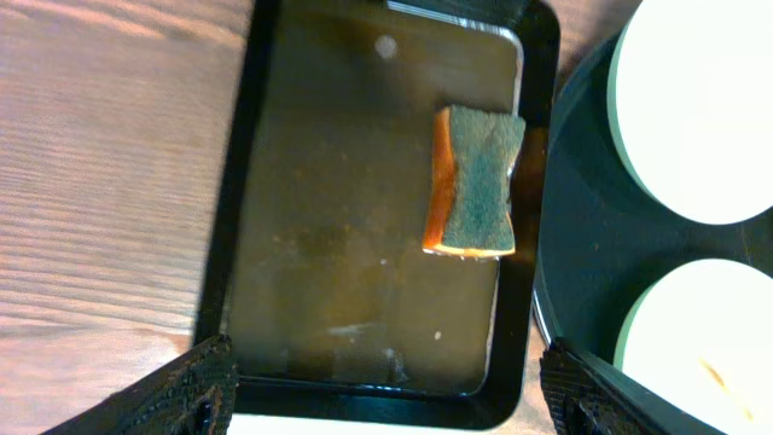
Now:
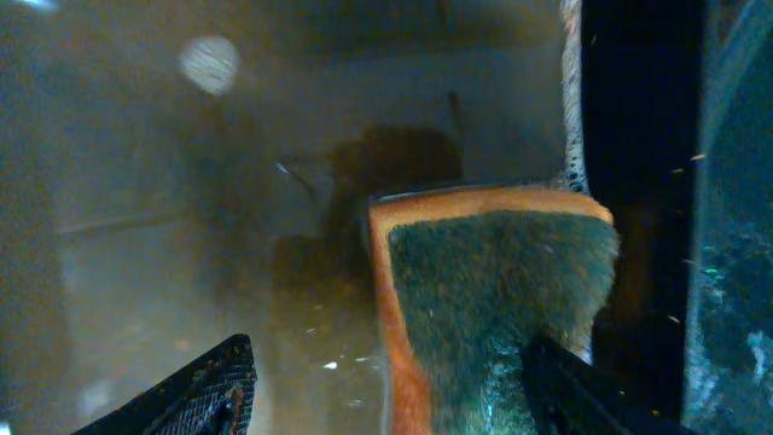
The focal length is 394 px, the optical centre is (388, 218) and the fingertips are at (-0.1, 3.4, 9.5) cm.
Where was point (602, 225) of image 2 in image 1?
[519, 129]
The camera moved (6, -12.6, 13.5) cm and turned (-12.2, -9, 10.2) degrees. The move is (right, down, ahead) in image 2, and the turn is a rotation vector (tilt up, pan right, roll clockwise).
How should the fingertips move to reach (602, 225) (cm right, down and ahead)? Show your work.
In image 1: (519, 129)
Lens distortion: small
Without the rotation = (519, 129) rotated by (12.2, 9, -10.2) degrees = (578, -7)
Parallax in y = -7 - 225 = -232 px
Pixels from centre = -7 - 218 = -225 px
Depth = (focal length * move down - pixels from centre * move ahead) / parallax = (394 * (-12.6) - (-225) * 13.5) / (-232) = (-4964.4 - (-3037.5)) / (-232) = -1926.9 / (-232) = 8.3 cm
Right of the camera = (x - centre x) * depth / focal length = (602 - 388) * 8.3 / 394 = 4.5 cm
Down from the camera = (y - centre y) * depth / focal length = (225 - 218) * 8.3 / 394 = 0.1 cm
Offset = (right, down, depth) - fingertips = (4.5, 0.1, 8.3) - (-0.1, 3.4, 9.5) = (4.6, -3.3, -1.2) cm
Between the fingers? no
